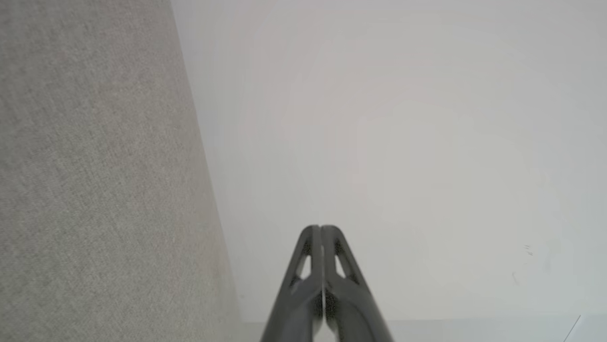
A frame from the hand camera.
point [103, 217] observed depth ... 8.6 inches.
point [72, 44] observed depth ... 7.9 inches.
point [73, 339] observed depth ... 7.4 inches.
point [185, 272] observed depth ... 12.9 inches.
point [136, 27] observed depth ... 10.7 inches.
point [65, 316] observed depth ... 7.2 inches.
